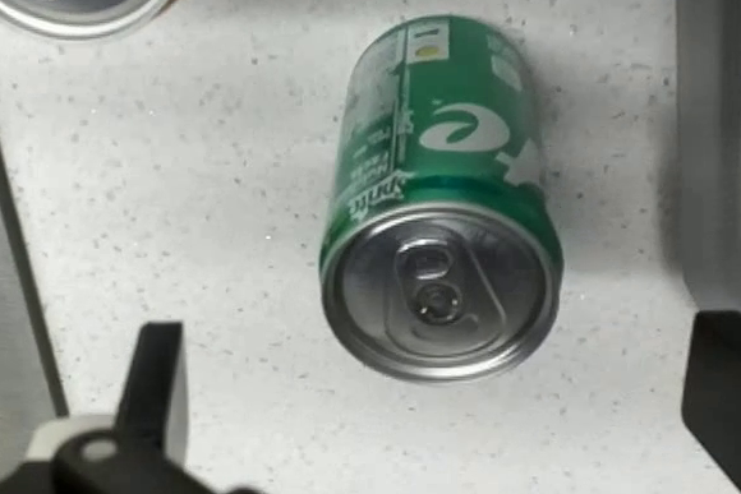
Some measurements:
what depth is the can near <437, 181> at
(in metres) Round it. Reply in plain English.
The can near <437, 181> appears at a camera distance of 0.21 m.
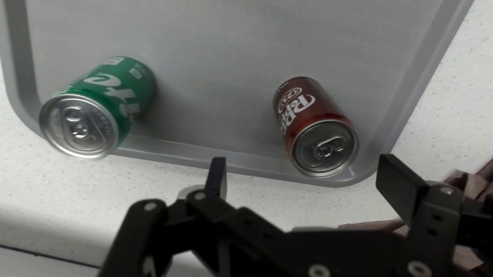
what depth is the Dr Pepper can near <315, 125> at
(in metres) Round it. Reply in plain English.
The Dr Pepper can near <315, 125> appears at a camera distance of 0.21 m.
